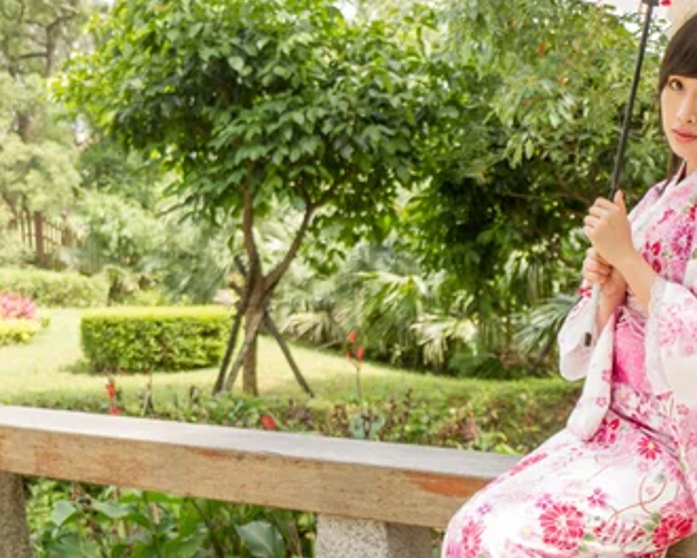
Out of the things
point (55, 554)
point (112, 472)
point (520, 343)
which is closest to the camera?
point (112, 472)

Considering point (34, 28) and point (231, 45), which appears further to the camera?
point (34, 28)

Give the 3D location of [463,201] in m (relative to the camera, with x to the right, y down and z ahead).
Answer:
(0.74, -0.49, 8.36)

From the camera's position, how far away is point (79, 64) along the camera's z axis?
8133 millimetres

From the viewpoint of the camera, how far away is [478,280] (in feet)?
28.5

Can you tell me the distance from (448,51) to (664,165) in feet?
5.36

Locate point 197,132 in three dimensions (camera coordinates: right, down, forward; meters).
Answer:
(-0.89, -0.86, 7.81)

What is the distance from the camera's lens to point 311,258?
28.6 feet

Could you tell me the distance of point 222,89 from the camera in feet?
25.0

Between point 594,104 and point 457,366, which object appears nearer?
point 594,104

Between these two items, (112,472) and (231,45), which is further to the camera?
(231,45)

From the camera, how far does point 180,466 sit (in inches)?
119

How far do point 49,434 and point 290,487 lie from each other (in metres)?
0.72

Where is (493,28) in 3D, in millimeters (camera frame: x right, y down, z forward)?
(626, -1079, 5659)

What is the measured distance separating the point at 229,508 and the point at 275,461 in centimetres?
140

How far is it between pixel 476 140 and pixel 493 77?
14.7 inches

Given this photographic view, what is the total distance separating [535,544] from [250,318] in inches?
231

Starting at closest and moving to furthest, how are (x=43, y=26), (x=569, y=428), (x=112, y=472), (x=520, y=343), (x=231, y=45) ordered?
(x=569, y=428) < (x=112, y=472) < (x=231, y=45) < (x=520, y=343) < (x=43, y=26)

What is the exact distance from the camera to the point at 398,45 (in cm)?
766

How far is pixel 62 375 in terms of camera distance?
11.3 m

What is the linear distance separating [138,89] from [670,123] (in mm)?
5362

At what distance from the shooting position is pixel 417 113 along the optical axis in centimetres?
756

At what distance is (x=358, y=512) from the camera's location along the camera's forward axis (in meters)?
2.75
